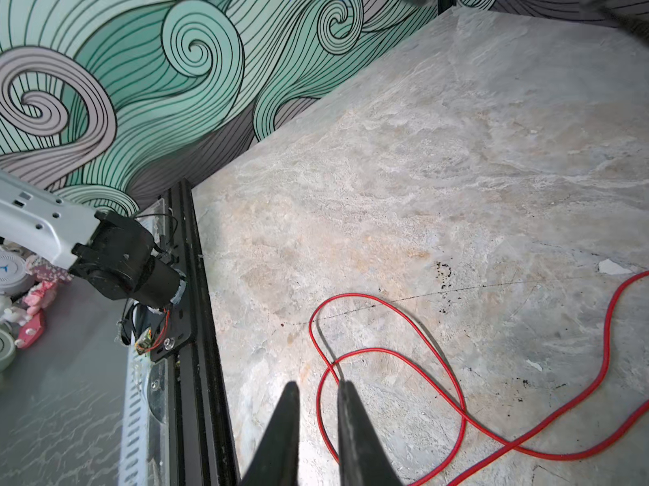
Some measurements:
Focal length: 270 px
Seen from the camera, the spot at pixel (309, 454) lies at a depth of 26.0 centimeters.
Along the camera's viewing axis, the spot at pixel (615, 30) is 40.7 centimeters out.
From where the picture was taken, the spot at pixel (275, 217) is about 46.1 centimeters away.
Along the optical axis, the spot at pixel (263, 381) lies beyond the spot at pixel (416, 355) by 4.3 centimeters.
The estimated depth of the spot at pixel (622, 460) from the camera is 19.6 centimeters.
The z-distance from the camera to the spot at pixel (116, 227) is 33.4 centimeters.
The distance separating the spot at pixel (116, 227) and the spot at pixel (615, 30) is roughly 74.3 centimeters.
